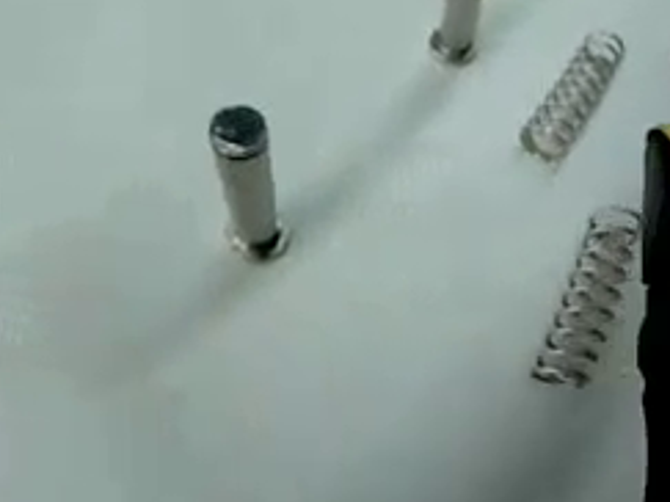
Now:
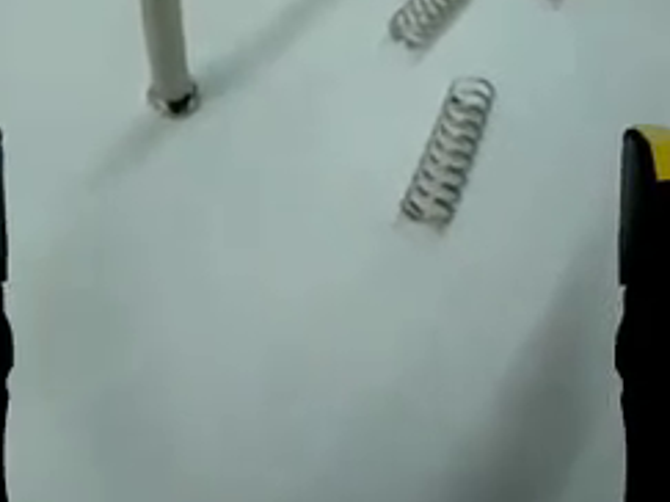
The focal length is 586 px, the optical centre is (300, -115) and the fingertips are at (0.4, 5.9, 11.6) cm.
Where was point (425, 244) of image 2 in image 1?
[560, 406]
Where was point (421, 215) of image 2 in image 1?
[557, 381]
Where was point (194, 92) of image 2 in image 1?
[282, 232]
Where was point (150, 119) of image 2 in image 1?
[230, 262]
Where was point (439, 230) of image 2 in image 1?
[576, 394]
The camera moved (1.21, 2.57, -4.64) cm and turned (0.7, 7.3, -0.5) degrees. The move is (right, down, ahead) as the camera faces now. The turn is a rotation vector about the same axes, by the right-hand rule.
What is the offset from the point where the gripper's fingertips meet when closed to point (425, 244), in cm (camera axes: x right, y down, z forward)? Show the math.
Match in image 1: (560, 406)
Lens distortion: too large to triangulate
Depth by eye: about 14.1 cm
Right of the camera: about 3.6 cm
Down from the camera: about 10.2 cm
Offset = (right, down, depth) - fingertips = (3.6, 10.2, 14.1) - (0.4, 5.9, 11.6) = (3.2, 4.3, 2.5) cm
Would the fingertips close on that exact spot? no
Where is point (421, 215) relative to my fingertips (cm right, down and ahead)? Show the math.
Match in image 1: (557, 381)
Lens distortion: too large to triangulate
Depth by eye: about 14.9 cm
Right of the camera: about 3.5 cm
Down from the camera: about 9.7 cm
Offset = (right, down, depth) - fingertips = (3.5, 9.7, 14.9) - (0.4, 5.9, 11.6) = (3.1, 3.8, 3.3) cm
Would the fingertips close on that exact spot? no
